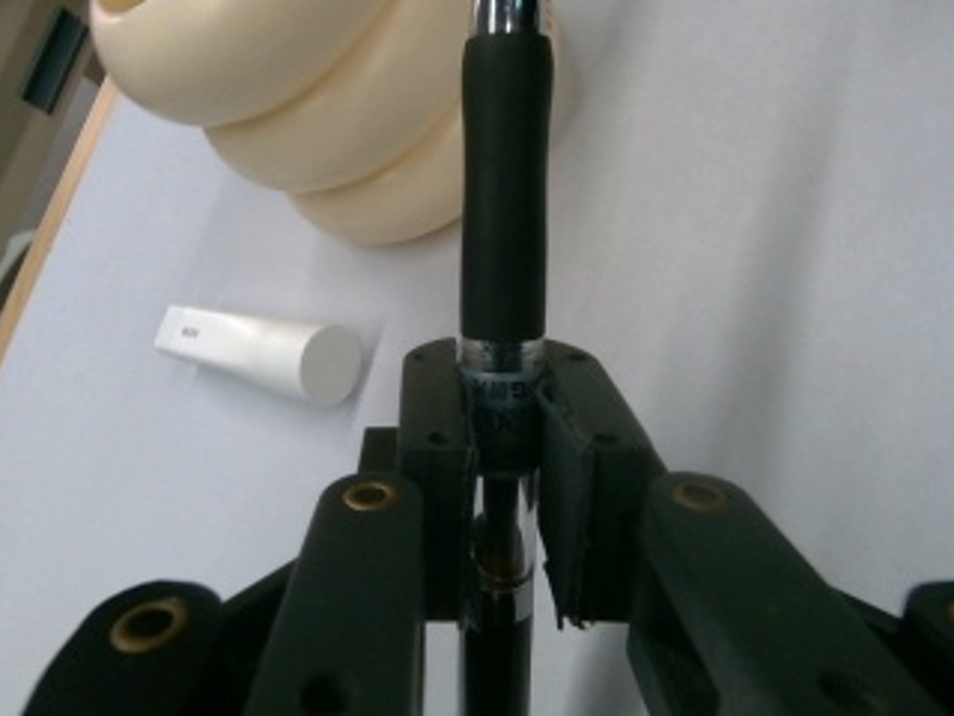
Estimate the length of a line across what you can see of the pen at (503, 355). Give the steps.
Physical size ≈ 1.1 cm
Edge pixels: (459, 355), (540, 356)
Size in the image = sqrt((540 - 459)^2 + (356 - 355)^2) = 81 px
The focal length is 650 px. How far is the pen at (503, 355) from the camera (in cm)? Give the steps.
Distance from the camera = focal length * physical size / size in the image = 650 * 1.1 / 81 = 8.8 cm
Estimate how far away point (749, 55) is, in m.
0.165
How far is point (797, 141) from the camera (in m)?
0.151
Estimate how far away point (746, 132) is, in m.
0.159
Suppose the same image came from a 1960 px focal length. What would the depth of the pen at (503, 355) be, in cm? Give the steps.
Distance from the camera = focal length * physical size / size in the image = 1960 * 1.1 / 81 = 26.6 cm
